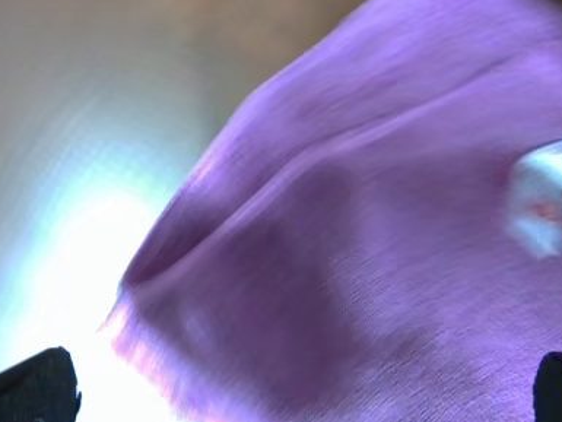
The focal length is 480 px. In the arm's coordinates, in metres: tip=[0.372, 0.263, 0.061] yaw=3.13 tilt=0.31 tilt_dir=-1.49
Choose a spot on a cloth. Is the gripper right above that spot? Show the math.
Cloth: at (340, 317)
Where the gripper would land: (305, 298)
Gap right in the image ≈ 0.012 m
Gap up in the image ≈ -0.007 m
Image right, in the arm's axes = (cos(yaw), sin(yaw)) = (cos(3.13), sin(3.13)) = (-1.000, 0.012)
Image up, in the arm's axes = (-sin(yaw), cos(yaw)) = (-0.012, -1.000)
Move = gap right · image right + gap up · image up = 0.012 · (-1.000, 0.012) + (-0.007) · (-0.012, -1.000) = (-0.012, 0.007) m
Goal = tip + move = (0.372, 0.263) + (-0.012, 0.007) = (0.360, 0.270) m
Distance to move = √((-0.012)² + 0.007²) = 0.014 m
Lined up (within 0.02 m)? 0.014 < 0.02, so yes
